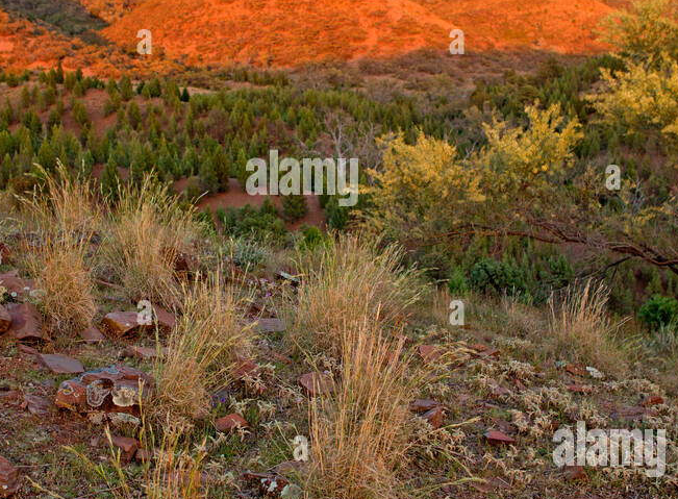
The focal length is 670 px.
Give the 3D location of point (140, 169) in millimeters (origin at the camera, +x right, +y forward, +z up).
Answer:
(-4580, 14973, 1849)

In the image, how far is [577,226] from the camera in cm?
978

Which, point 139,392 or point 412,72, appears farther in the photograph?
point 412,72

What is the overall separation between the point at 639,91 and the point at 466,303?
12.4 ft

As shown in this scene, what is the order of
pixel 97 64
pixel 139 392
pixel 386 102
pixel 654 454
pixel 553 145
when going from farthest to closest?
pixel 97 64
pixel 386 102
pixel 553 145
pixel 654 454
pixel 139 392

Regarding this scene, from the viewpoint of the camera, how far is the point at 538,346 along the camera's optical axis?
6.09m

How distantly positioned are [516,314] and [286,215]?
8.63m

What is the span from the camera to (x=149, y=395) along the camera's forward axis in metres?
3.53

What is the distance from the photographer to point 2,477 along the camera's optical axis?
9.34ft

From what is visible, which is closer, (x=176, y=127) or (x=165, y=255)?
(x=165, y=255)

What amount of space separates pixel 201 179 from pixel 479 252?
7.29 m

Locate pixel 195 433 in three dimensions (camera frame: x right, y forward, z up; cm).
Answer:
(-77, 354, -98)

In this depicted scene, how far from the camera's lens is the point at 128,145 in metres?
16.7

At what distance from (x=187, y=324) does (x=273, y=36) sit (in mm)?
43328

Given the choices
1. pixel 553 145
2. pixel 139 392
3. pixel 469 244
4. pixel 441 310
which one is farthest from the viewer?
pixel 469 244

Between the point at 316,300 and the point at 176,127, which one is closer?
the point at 316,300

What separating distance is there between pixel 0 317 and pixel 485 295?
7.87 m

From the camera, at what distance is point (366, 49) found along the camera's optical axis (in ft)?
139

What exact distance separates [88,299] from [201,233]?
3304mm

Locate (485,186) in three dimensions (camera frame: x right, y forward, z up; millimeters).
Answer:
(2205, 10210, 959)

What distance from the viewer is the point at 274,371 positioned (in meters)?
4.34

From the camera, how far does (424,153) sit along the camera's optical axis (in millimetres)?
10437

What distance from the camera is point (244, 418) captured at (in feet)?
12.4
